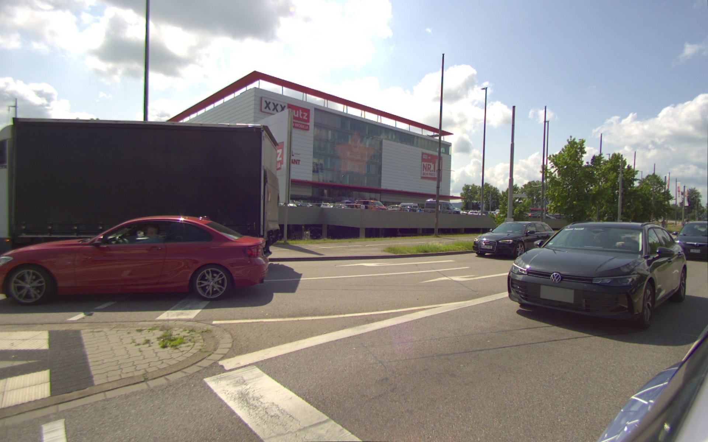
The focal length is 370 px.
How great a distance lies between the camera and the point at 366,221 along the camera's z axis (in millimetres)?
25887

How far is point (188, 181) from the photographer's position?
9350 millimetres

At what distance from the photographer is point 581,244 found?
7.31 metres

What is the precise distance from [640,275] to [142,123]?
418 inches

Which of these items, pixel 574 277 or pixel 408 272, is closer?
pixel 574 277

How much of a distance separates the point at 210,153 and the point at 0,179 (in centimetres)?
537

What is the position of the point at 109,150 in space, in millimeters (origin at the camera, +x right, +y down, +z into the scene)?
(-6074, -1623, 9262)

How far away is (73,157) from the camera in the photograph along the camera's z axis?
920 cm

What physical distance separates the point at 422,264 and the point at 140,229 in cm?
822

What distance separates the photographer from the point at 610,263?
201 inches

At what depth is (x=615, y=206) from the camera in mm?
49803

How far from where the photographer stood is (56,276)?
5762 millimetres

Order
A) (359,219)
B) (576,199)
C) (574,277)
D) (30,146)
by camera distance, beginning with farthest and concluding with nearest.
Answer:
(576,199) > (359,219) > (30,146) > (574,277)

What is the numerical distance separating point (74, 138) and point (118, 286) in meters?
5.29

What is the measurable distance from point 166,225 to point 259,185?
316 centimetres

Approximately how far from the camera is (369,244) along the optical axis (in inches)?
676

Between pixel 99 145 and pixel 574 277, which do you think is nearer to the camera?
pixel 574 277

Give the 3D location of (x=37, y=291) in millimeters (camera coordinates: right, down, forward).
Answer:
(-4963, 1145, 5835)

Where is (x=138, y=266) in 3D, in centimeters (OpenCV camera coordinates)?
(-349, 80, 605)

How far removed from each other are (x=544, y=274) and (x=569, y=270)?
327 mm

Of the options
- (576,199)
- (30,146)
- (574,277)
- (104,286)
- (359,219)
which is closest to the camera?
(574,277)

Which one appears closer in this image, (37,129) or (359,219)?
(37,129)

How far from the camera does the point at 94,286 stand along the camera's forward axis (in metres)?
5.91
